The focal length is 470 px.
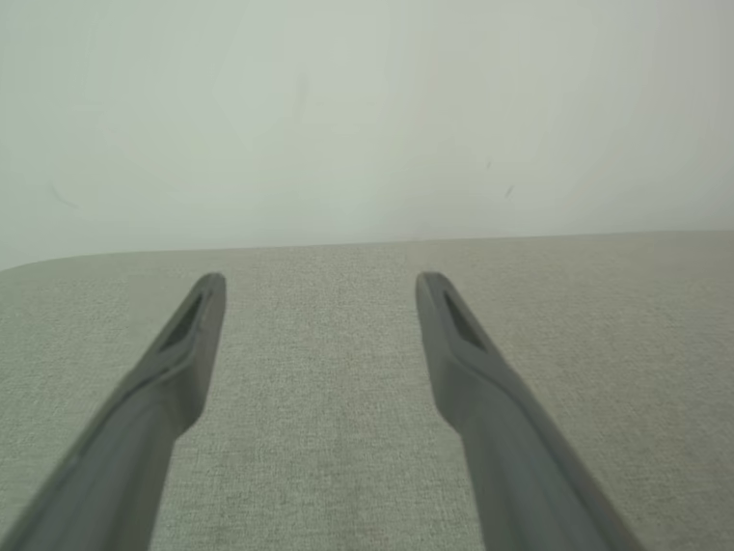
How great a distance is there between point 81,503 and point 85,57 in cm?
58.5

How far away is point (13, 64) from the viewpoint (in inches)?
18.71

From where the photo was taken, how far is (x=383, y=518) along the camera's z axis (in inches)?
8.05

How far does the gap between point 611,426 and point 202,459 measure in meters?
0.212

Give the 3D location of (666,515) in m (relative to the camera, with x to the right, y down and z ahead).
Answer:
(0.133, 0.107, 0.214)

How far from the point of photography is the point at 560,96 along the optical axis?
59.4 cm

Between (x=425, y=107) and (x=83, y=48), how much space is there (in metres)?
0.403

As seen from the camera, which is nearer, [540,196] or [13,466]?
[13,466]

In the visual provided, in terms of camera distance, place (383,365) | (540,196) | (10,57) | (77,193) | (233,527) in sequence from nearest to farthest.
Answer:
(233,527) → (383,365) → (10,57) → (77,193) → (540,196)

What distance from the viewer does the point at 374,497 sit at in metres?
0.212

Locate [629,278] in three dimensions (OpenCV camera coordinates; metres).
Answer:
(0.213, 0.002, 0.398)

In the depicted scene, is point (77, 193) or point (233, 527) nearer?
point (233, 527)

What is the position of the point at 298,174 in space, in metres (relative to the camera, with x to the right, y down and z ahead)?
(-0.087, -0.130, 0.588)

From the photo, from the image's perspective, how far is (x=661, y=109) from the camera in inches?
24.36

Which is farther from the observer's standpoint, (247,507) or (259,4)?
(259,4)

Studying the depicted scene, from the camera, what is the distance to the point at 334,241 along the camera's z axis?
2.099 feet

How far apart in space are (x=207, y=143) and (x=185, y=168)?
0.142ft

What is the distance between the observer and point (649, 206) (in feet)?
2.238

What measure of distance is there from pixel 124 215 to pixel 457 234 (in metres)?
0.449

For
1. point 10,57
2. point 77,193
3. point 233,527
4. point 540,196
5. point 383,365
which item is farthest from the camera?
point 540,196

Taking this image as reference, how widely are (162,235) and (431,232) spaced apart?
0.365 m

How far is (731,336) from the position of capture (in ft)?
1.064

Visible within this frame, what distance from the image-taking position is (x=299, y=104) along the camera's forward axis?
21.66 inches
